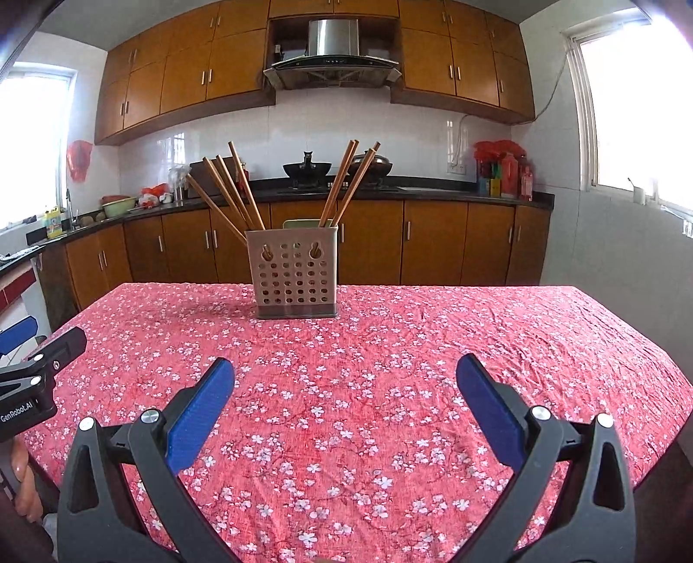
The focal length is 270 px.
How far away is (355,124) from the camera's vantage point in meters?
1.774

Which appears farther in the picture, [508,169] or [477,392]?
[508,169]

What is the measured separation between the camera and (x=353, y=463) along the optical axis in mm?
184

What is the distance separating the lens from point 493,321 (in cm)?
39.7

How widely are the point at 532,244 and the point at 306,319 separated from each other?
72.69 inches

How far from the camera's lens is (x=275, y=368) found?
29.9cm

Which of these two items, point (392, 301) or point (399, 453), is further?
point (392, 301)

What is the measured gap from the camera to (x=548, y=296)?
0.488 m

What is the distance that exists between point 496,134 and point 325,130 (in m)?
1.469

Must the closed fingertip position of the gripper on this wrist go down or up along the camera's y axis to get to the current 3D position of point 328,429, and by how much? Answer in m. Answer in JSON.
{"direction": "down", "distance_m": 0.100}

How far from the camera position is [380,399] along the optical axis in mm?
256

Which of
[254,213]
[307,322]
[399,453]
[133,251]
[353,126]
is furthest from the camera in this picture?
[353,126]

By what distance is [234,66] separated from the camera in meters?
1.233

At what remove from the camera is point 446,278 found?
1.641 meters

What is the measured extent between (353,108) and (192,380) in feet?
6.747

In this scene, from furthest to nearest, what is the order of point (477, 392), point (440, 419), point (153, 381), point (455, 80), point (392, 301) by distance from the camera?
point (455, 80) → point (392, 301) → point (153, 381) → point (440, 419) → point (477, 392)

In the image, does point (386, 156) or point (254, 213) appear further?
point (386, 156)

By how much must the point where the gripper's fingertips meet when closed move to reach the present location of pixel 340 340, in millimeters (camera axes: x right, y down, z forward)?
(-9, 44, 232)

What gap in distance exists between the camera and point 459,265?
5.285 feet

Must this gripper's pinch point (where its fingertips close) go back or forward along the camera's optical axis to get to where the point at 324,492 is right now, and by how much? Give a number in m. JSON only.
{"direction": "forward", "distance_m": 0.028}

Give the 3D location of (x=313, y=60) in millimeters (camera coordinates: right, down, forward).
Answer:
(-199, -1342, 1203)

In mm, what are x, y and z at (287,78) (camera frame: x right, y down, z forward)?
(-401, -1385, 1408)

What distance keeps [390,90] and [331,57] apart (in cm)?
64.2

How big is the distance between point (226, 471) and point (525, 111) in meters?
2.430

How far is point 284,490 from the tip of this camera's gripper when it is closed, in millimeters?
137

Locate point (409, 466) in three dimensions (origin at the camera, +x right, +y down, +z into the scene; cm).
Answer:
(5.2, 15.3, 17.9)

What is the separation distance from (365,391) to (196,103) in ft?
6.518
